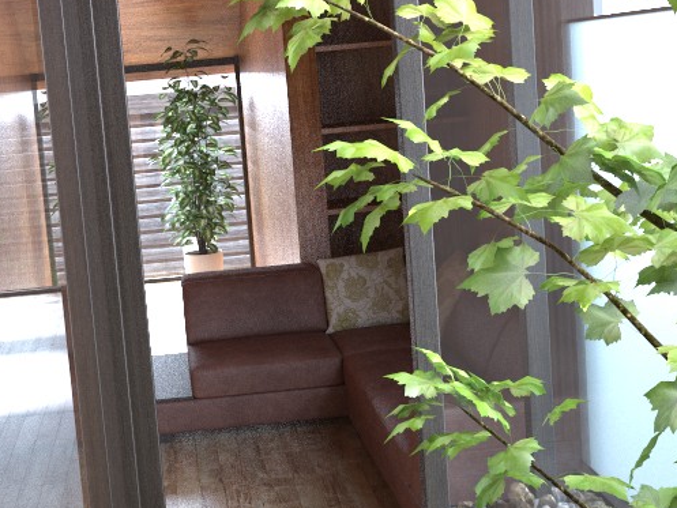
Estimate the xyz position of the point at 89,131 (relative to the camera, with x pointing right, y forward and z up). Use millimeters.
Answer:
(-443, 2117, 218)

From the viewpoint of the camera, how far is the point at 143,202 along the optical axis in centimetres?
851

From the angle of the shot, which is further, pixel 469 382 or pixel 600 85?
pixel 600 85

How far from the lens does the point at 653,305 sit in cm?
240

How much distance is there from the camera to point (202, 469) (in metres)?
4.51

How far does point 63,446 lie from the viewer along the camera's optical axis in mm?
1197

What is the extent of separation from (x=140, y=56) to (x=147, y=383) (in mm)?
6301

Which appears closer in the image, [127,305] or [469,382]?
[469,382]

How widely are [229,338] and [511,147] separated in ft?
10.1

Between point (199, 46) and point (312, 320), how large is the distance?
127 inches

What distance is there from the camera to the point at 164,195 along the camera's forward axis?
28.0ft

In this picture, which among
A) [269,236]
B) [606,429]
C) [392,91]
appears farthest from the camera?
[269,236]

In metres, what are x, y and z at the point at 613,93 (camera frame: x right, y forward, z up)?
(0.51, 2.33, 0.30)

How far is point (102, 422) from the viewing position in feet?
5.92

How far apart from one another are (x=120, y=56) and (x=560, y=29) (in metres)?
0.82

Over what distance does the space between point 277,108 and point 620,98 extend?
385 cm

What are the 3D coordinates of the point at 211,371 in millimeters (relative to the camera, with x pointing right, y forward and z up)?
(-507, 4814, -468)

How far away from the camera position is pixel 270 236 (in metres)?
7.18

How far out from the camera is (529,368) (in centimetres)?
238

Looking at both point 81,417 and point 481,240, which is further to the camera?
point 481,240

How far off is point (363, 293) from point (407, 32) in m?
3.12

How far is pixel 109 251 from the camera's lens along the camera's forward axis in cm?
215

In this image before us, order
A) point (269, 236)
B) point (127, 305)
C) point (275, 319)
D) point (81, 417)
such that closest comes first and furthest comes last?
point (81, 417)
point (127, 305)
point (275, 319)
point (269, 236)
